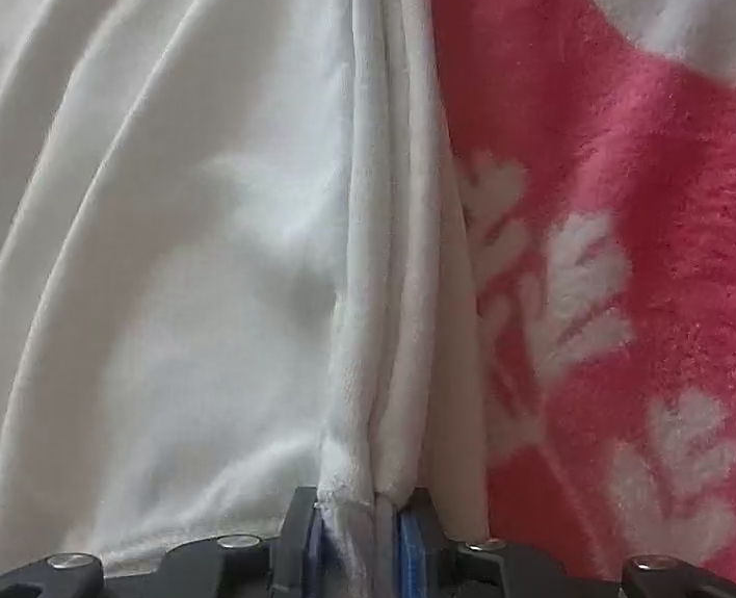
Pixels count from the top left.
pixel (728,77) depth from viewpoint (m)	0.186
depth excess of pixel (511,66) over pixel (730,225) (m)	0.035
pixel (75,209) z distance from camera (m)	0.201
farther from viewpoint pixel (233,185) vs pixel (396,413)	pixel (233,185)
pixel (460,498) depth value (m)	0.172
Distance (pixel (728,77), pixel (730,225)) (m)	0.043
